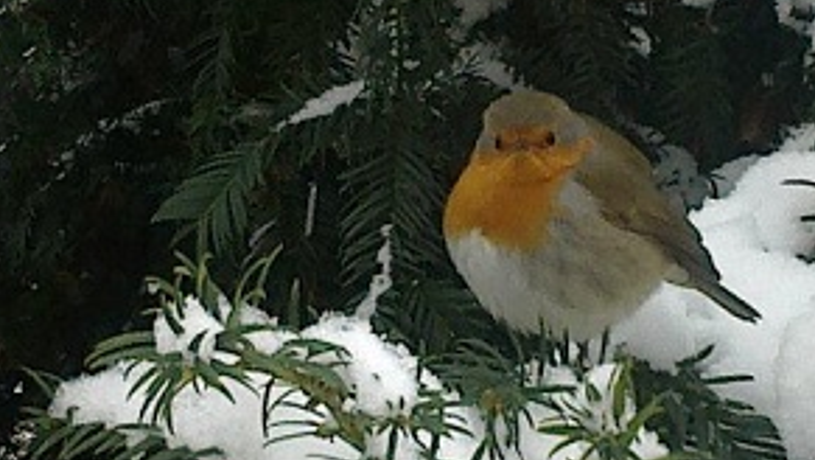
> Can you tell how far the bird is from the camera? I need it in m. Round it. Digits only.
0.91
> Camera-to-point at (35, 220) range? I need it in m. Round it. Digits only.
0.85
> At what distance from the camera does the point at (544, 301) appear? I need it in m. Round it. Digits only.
0.90
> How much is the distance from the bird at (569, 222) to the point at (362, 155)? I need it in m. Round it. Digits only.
0.13
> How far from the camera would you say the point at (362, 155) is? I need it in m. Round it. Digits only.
0.81
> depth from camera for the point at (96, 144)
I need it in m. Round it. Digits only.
0.87
